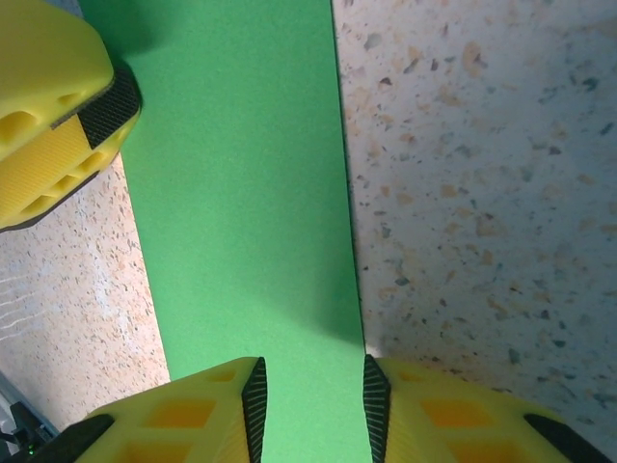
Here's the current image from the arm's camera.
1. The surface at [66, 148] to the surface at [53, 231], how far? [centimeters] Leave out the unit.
11.9
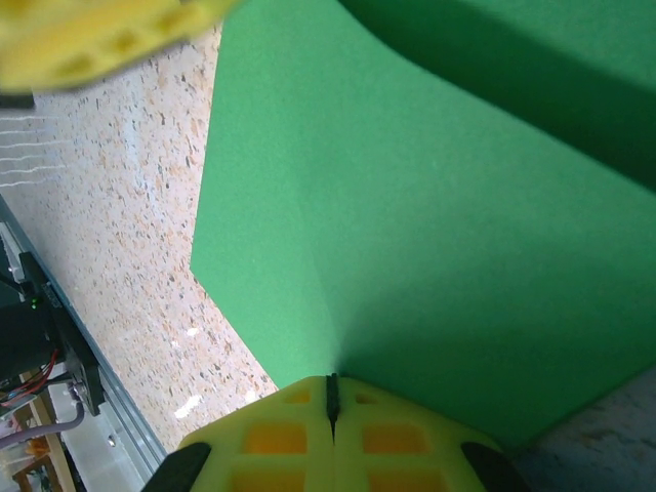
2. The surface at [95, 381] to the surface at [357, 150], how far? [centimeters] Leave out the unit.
34.3
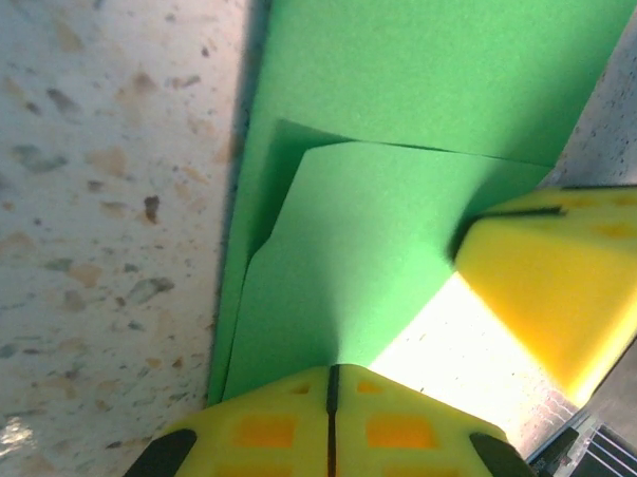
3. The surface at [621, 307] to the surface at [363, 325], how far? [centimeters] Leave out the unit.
4.9
